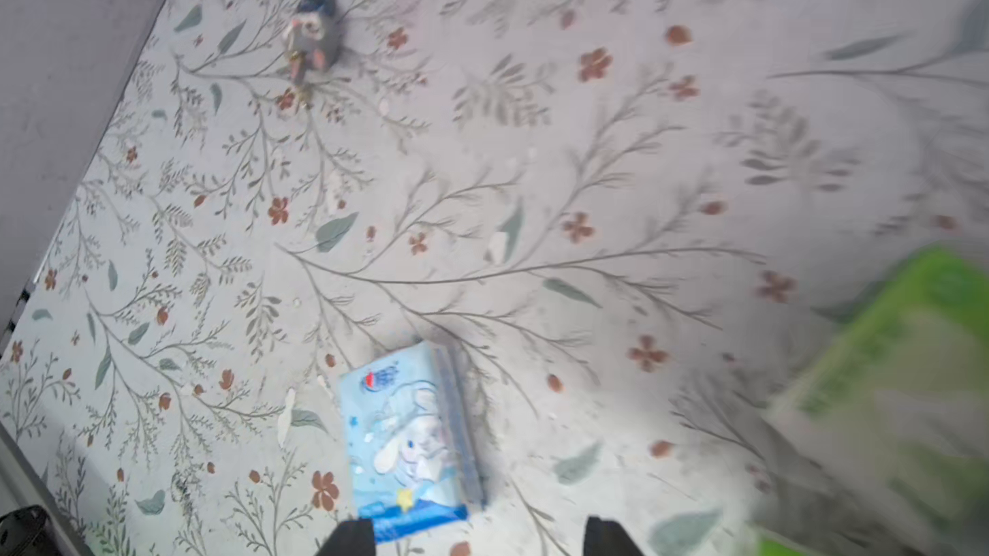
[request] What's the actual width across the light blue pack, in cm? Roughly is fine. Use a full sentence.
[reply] A gripper closing on the light blue pack needs an opening of about 6 cm.
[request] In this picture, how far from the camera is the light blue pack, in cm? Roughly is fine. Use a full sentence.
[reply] The camera's distance to the light blue pack comes out to 19 cm.
